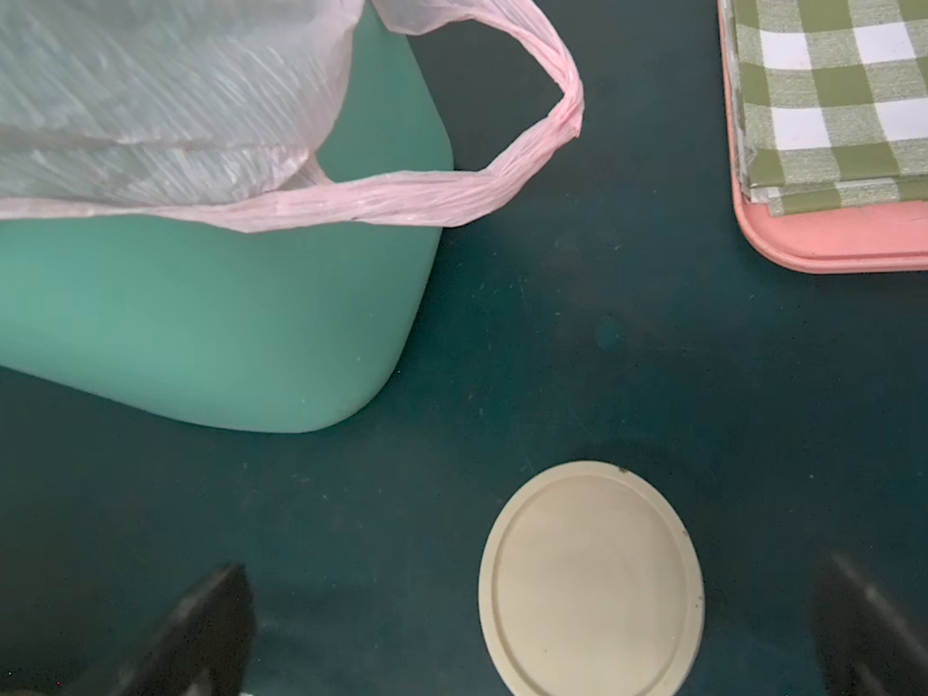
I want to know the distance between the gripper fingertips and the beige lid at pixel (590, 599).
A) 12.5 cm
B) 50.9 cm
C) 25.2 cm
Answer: A
